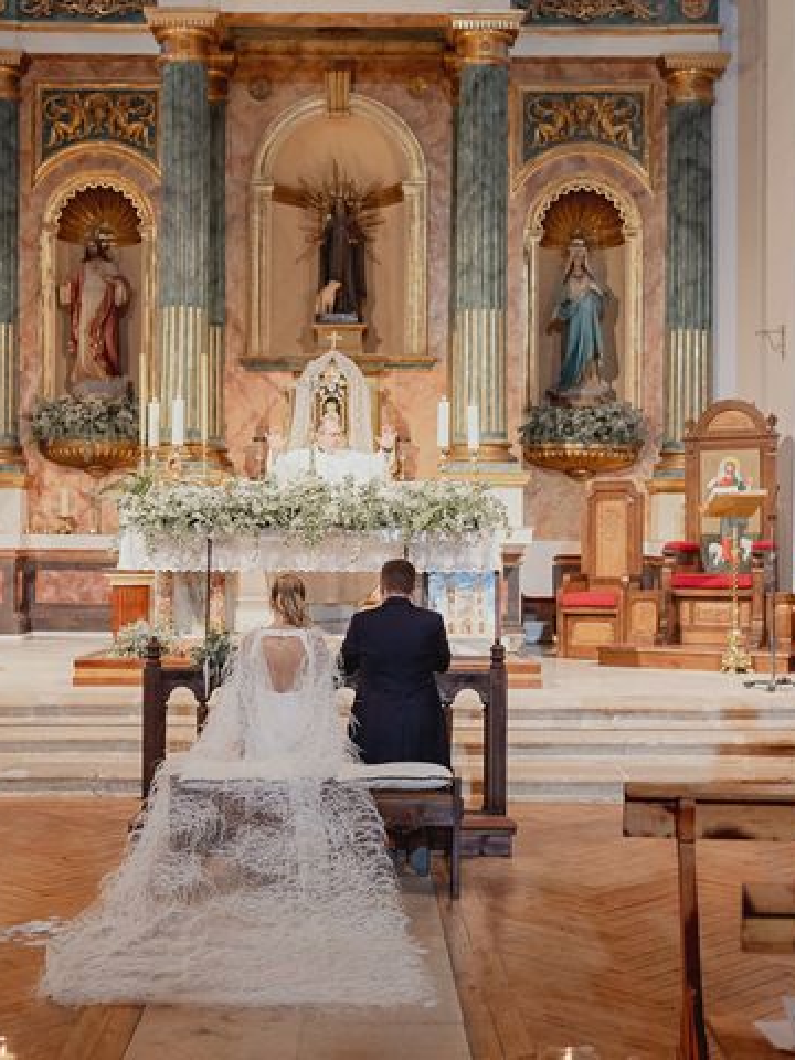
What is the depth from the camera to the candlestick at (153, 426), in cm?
1108.6
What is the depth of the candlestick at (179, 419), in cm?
1070.3
